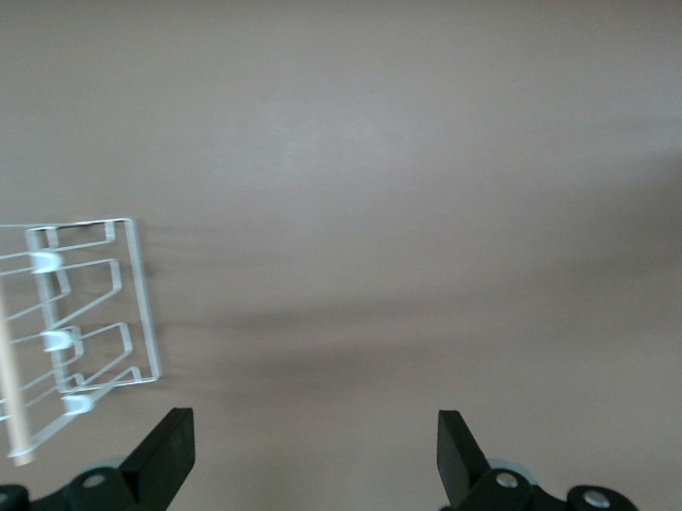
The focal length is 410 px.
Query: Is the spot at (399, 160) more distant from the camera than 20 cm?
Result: Yes
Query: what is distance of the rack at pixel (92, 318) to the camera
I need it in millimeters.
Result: About 561 mm
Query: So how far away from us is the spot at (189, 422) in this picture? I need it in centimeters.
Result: About 14.9 cm
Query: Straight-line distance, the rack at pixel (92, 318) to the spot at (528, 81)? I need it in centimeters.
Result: About 66.6 cm
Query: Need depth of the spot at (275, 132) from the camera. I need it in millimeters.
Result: About 536 mm
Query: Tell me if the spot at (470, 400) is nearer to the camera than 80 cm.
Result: Yes
